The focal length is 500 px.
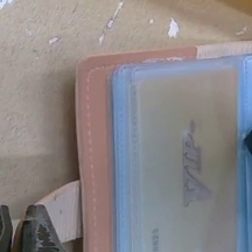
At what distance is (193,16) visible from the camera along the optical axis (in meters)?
0.211

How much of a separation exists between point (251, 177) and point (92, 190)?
0.258 ft

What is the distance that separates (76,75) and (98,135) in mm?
23

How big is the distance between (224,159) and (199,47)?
0.152 ft

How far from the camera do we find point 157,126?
18.7 centimetres

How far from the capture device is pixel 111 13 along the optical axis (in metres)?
0.189

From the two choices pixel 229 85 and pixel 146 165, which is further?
pixel 229 85

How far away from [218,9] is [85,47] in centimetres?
6.5

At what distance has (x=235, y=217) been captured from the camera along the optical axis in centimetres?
21.8

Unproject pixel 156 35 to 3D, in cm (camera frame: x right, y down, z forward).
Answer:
(1.1, -3.5, 20.2)

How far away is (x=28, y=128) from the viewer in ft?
0.574

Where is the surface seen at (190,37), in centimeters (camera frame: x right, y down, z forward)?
(2.5, -3.6, 21.1)

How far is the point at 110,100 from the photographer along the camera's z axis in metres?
0.176

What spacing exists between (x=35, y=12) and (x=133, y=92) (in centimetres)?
4.4

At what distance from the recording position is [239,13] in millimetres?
225

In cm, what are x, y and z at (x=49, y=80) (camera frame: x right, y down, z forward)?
(-2.8, -1.6, 17.8)

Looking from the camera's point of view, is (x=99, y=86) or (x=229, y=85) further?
(x=229, y=85)

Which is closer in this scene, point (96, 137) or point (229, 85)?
point (96, 137)

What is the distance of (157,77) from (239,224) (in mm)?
78

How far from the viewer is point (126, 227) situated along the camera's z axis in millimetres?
183

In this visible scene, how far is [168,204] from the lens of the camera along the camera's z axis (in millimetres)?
194
